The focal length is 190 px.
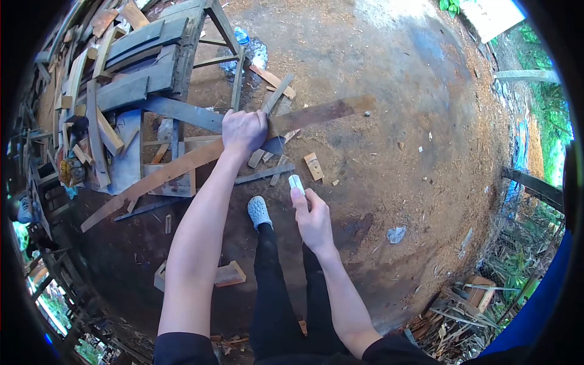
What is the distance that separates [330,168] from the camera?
3.751ft

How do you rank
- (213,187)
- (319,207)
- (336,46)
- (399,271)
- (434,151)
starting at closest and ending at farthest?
(213,187)
(319,207)
(336,46)
(434,151)
(399,271)

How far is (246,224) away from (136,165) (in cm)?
87.1

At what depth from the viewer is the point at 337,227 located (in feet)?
4.214

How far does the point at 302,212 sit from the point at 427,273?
233.6 cm

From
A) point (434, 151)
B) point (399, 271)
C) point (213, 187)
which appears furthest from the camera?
point (399, 271)

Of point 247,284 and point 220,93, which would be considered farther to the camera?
point 247,284

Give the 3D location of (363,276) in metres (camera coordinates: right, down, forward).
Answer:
(0.619, 0.793, 1.426)

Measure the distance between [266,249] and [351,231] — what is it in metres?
0.683

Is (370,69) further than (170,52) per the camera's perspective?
Yes

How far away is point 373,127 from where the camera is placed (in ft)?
3.602

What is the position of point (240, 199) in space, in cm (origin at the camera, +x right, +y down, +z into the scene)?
(-33.9, 8.3, 116.7)

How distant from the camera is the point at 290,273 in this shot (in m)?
1.277

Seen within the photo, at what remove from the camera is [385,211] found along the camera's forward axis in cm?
128.8

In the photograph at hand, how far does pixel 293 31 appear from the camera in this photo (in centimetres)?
85.8

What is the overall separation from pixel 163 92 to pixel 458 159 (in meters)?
2.128

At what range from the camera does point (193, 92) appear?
0.938 metres

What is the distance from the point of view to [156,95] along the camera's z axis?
0.372 meters

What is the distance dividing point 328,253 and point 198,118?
428 mm

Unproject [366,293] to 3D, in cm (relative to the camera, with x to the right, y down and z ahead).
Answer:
(71.1, 103.7, 150.0)

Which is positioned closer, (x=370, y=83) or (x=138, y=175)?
(x=138, y=175)

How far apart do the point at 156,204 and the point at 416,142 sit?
2.038m

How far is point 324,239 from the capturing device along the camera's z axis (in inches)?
13.10
